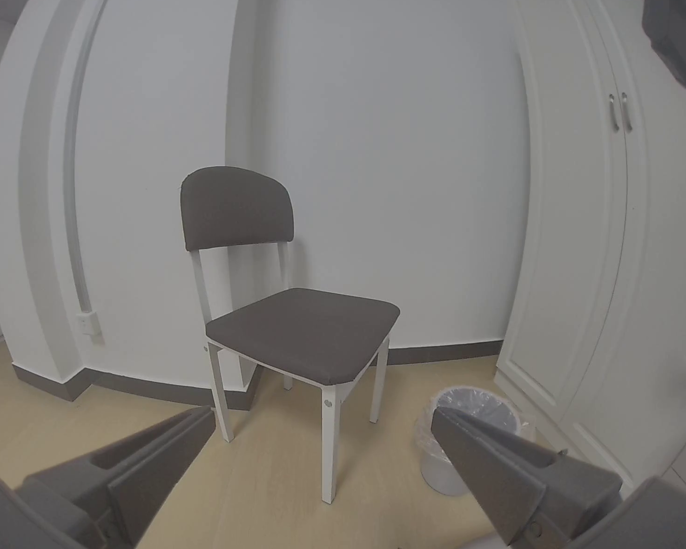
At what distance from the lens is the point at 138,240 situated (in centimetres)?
59.2

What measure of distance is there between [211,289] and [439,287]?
91.3 cm

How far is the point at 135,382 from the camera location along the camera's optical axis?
0.683 metres

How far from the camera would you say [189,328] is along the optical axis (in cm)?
67.2

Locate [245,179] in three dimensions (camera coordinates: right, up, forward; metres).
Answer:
(-0.256, 0.261, 0.596)

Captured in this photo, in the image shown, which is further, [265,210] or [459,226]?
[459,226]

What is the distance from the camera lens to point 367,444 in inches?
25.94

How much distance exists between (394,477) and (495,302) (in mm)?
945

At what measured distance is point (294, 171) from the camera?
2.854ft

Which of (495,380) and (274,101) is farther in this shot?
(495,380)

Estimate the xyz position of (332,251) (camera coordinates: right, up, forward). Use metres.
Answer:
(-0.039, 0.092, 0.958)

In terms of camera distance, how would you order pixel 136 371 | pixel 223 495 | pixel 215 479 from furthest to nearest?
pixel 136 371, pixel 215 479, pixel 223 495

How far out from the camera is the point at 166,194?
57.5 cm

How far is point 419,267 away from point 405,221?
20.6 centimetres

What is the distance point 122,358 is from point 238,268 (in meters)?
0.618

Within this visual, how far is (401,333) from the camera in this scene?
3.552 feet

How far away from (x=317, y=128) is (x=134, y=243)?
2.486ft

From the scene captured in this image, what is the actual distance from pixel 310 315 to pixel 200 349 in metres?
0.441

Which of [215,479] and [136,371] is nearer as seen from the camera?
[215,479]

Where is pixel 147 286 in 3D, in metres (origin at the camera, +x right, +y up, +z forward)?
(-0.627, -0.028, 0.626)

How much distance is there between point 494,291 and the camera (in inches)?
42.91

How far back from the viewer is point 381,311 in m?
0.617

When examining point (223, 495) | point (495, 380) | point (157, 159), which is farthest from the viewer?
point (495, 380)
